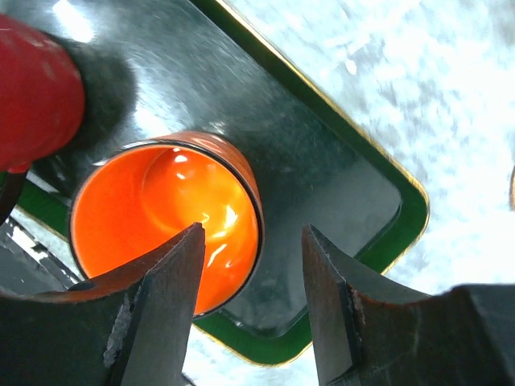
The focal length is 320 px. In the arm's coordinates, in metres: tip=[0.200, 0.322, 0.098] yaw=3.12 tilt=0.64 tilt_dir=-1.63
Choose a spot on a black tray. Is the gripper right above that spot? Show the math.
Black tray: at (338, 178)
Going straight down, the gripper lands at: (252, 230)
Offset right in the image ≈ 0.061 m
Offset up in the image ≈ 0.008 m
Image right, in the arm's axes = (cos(yaw), sin(yaw)) = (cos(3.12), sin(3.12)) = (-1.000, 0.022)
Image up, in the arm's axes = (-sin(yaw), cos(yaw)) = (-0.022, -1.000)
Move = offset right · image right + offset up · image up = 0.061 · (-1.000, 0.022) + 0.008 · (-0.022, -1.000) = (-0.061, -0.007) m
Target = tip + move = (0.200, 0.322) + (-0.061, -0.007) = (0.139, 0.315) m
Length of the move = √((-0.061)² + (-0.007)²) = 0.061 m
Lined up (within 0.02 m)? 0.061 ≥ 0.02, so no
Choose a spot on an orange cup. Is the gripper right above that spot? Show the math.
Orange cup: at (161, 216)
Going straight down, the gripper lands at: (252, 230)
Offset right in the image ≈ -0.058 m
Offset up in the image ≈ -0.008 m (measured parallel to the ground, though from here the point appears above the landing spot)
Image right, in the arm's axes = (cos(yaw), sin(yaw)) = (cos(3.12), sin(3.12)) = (-1.000, 0.022)
Image up, in the arm's axes = (-sin(yaw), cos(yaw)) = (-0.022, -1.000)
Move = offset right · image right + offset up · image up = -0.058 · (-1.000, 0.022) + (-0.008) · (-0.022, -1.000) = (0.058, 0.007) m
Target = tip + move = (0.200, 0.322) + (0.058, 0.007) = (0.258, 0.329) m
Length of the move = √(0.058² + 0.007²) = 0.058 m
Lined up (within 0.02 m)? 0.058 ≥ 0.02, so no
